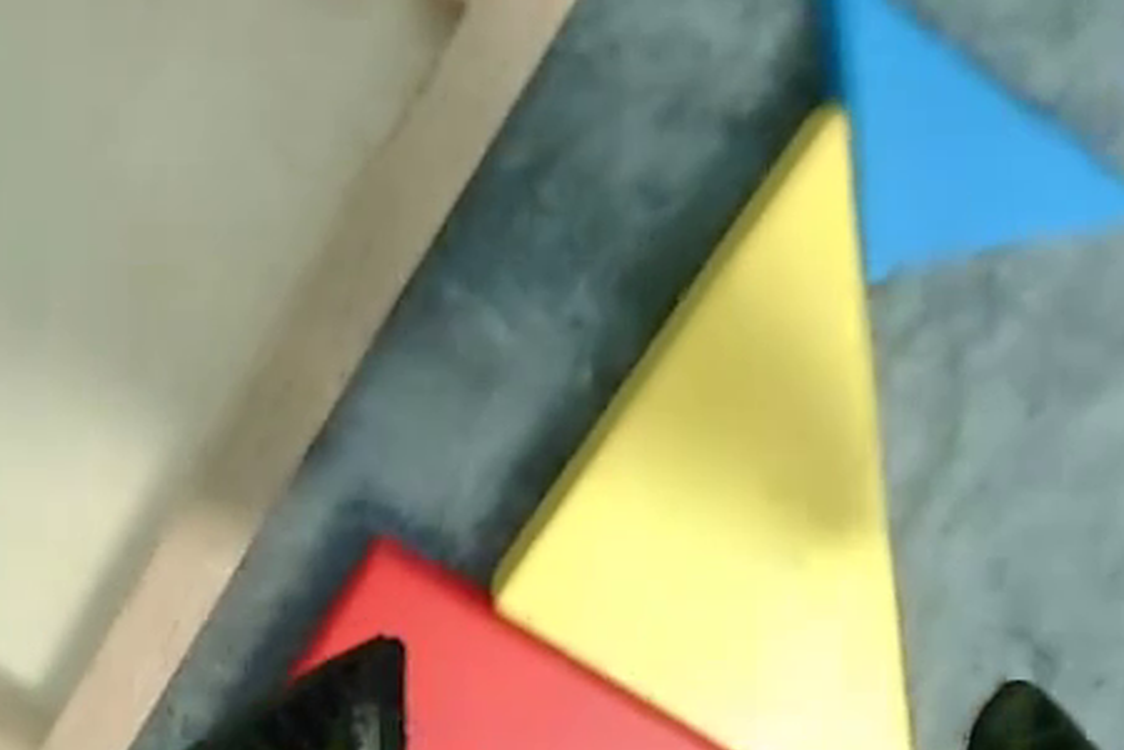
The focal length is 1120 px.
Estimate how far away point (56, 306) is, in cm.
13.5
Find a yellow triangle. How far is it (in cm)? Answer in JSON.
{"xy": [705, 558], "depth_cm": 13.7}
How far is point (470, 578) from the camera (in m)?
0.146
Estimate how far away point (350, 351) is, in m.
0.131
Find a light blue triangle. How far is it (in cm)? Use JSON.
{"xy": [965, 171], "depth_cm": 12.6}
